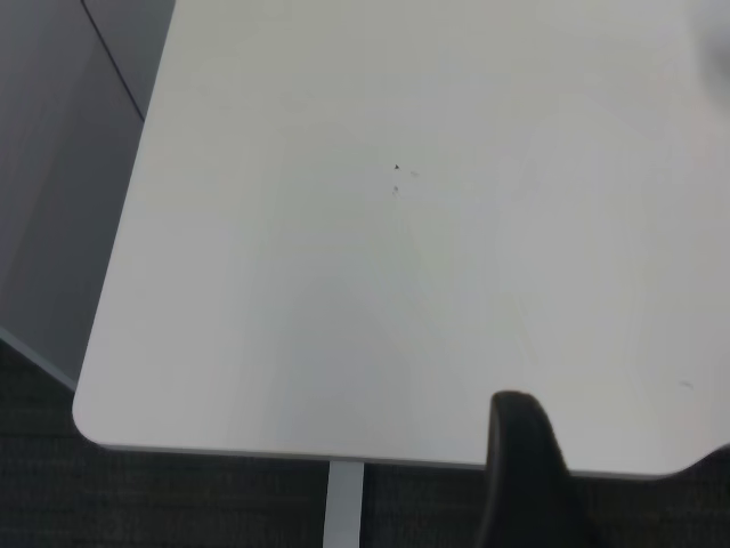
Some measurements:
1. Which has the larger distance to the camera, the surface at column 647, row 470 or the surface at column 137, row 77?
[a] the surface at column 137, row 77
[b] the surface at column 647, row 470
a
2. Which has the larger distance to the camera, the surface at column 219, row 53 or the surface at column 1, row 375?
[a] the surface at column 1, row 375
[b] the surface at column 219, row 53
a
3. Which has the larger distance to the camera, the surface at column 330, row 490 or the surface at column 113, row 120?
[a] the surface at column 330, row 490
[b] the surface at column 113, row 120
a
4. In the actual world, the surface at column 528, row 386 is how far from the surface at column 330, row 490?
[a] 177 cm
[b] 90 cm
b
